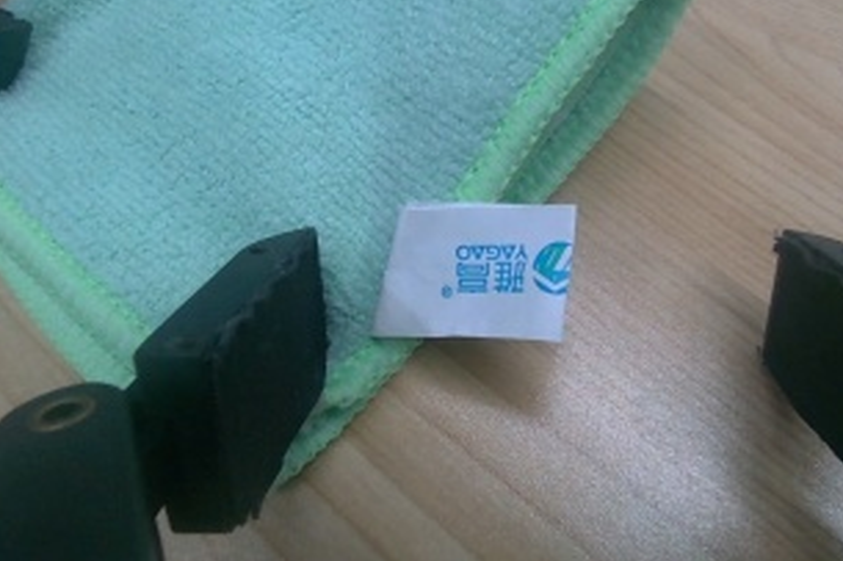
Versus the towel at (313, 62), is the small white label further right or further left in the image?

Right

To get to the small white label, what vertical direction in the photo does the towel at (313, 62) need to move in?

Down

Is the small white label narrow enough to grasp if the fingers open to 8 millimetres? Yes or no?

No

